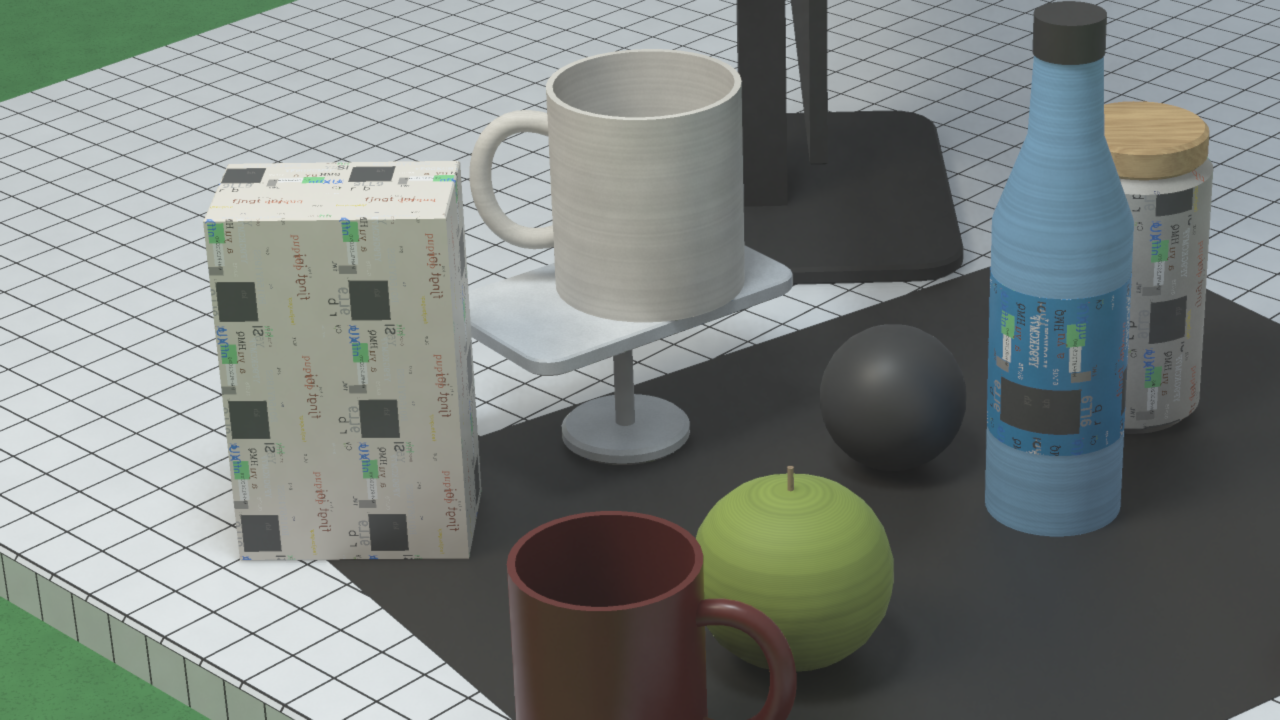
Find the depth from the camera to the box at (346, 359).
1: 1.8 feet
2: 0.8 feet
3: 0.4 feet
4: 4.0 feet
4
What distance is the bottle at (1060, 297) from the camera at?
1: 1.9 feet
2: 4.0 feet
2
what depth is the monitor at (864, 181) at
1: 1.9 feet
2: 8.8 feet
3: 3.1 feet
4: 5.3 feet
4
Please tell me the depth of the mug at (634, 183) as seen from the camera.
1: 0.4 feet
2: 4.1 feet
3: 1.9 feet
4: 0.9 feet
2
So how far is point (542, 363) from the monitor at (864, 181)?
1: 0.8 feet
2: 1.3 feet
2
